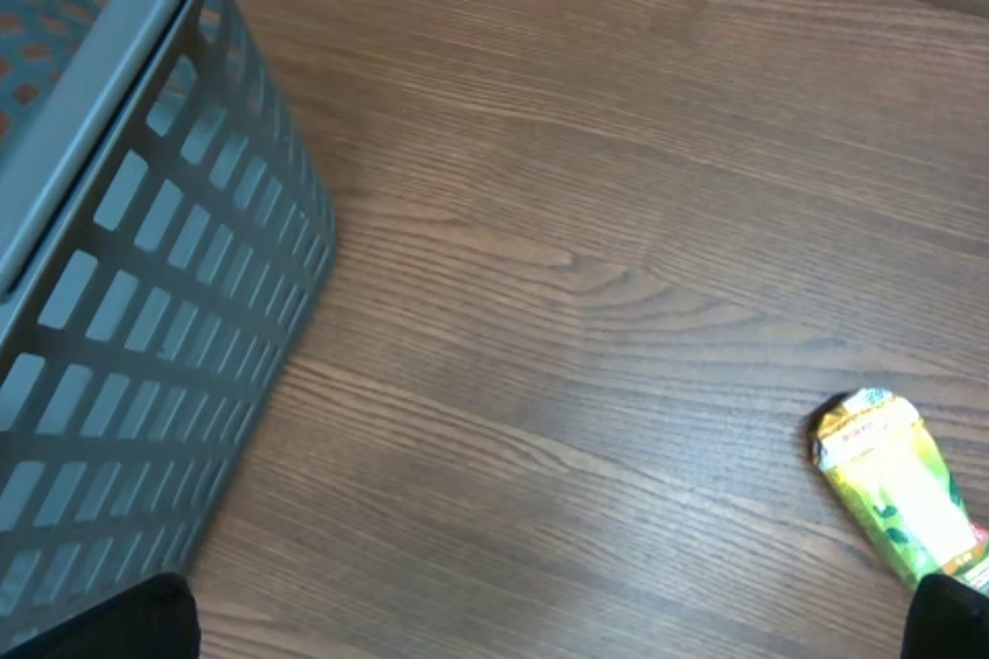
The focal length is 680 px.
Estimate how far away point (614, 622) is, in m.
0.416
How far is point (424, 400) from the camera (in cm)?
44.3
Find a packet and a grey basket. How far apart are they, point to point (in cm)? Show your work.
Packet: at (878, 459), depth ≈ 39.0 cm
Grey basket: at (86, 210), depth ≈ 19.8 cm
Difference across the image ≈ 34.6 cm
Depth difference = 39.0 − 19.8 = 19.2 cm
Straight-line distance = √(difference across the image² + depth difference²) = √(34.6² + 19.2²) = 39.6 cm
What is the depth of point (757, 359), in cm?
43.8
